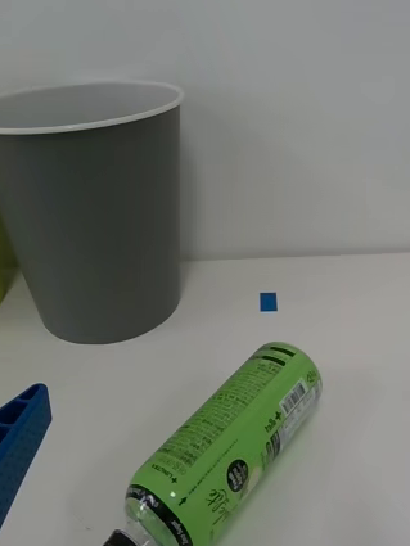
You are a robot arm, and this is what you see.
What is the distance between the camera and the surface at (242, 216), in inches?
approximately 25.2 in
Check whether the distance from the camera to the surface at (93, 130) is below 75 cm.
yes
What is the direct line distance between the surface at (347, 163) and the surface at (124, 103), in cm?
approximately 27.0 cm
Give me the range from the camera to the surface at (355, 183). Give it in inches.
approximately 24.0 in
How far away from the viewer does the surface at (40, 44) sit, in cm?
approximately 54.1 cm
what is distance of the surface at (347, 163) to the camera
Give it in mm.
approximately 596 mm
